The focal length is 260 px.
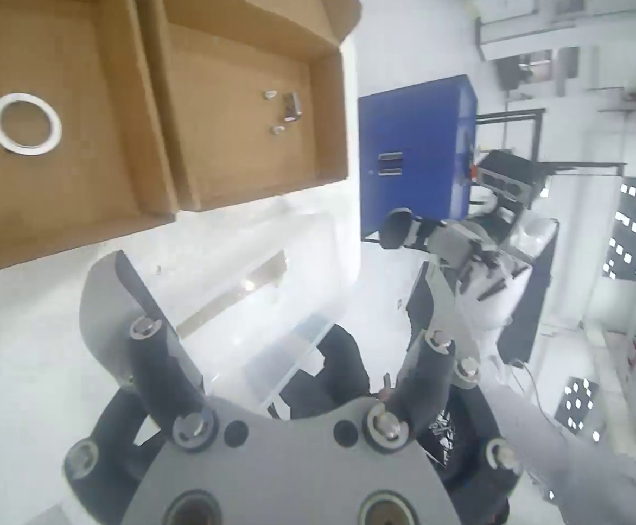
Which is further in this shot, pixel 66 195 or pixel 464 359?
pixel 66 195

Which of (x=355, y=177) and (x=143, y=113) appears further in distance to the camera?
(x=355, y=177)

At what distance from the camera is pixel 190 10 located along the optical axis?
24.4 cm

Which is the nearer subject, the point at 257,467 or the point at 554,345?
the point at 257,467

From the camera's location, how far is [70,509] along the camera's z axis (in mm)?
236

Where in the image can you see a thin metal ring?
[25, 124]

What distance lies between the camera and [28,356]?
0.662 feet

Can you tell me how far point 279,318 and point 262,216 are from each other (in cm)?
19.4

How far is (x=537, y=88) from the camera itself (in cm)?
444.2

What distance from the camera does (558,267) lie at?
5.147 metres

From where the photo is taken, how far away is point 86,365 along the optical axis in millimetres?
243

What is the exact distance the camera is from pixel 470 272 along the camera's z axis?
1.096ft

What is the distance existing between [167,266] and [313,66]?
1.382ft

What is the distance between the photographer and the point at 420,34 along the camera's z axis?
8.627 ft

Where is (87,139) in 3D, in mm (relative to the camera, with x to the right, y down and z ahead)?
(-218, -116, 214)

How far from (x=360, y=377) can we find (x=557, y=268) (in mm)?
5985

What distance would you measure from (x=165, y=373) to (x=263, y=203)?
1.235 ft

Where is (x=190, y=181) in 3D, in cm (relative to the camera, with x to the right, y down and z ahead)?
(-12.5, -7.9, 24.1)
